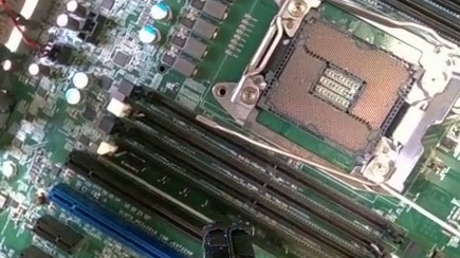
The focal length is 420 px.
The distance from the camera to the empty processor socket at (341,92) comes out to 0.197 m.
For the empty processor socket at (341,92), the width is 0.060 m.
